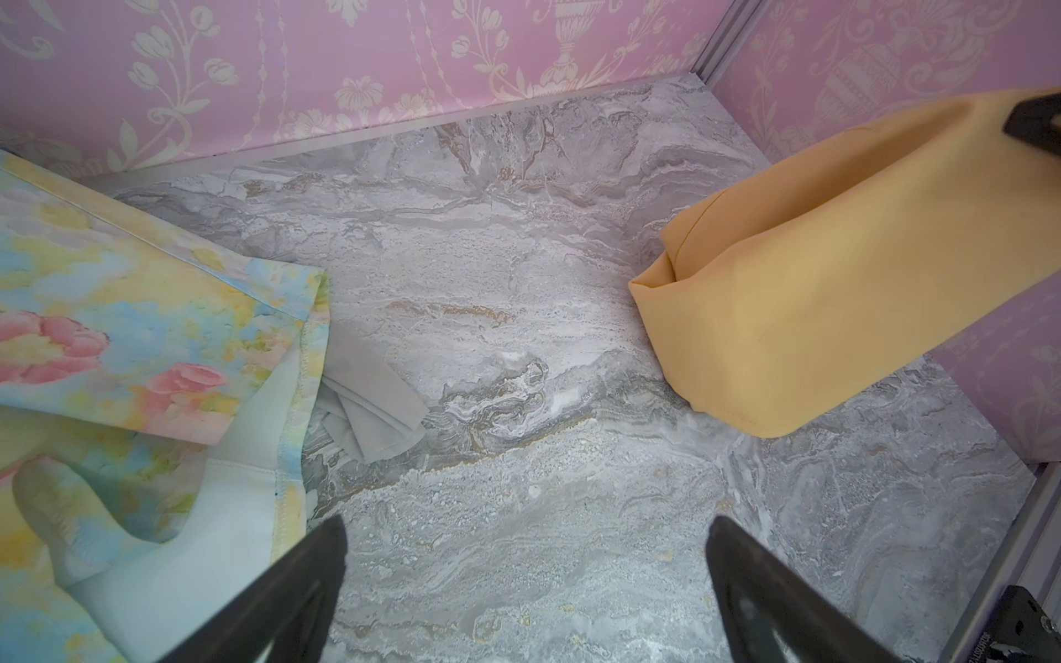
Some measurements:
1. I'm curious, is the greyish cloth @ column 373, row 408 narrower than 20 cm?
Yep
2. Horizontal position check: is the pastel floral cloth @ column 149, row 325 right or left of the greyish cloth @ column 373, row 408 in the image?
Left
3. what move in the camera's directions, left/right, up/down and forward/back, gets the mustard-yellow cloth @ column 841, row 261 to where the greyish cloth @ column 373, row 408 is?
Left 34.3 cm; down 10.3 cm; forward 2.9 cm
